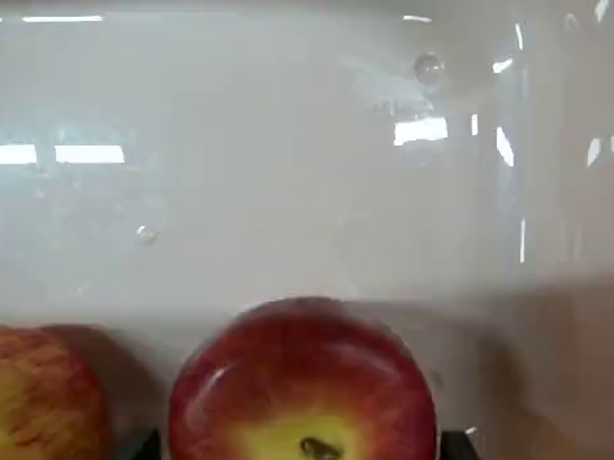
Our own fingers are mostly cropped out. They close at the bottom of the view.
Q1. to reach the red-yellow apple at pixel (303, 435) the gripper should move how much each direction in its frame
A1. Right 0.003 meters / up 0.019 meters / back 0.038 meters

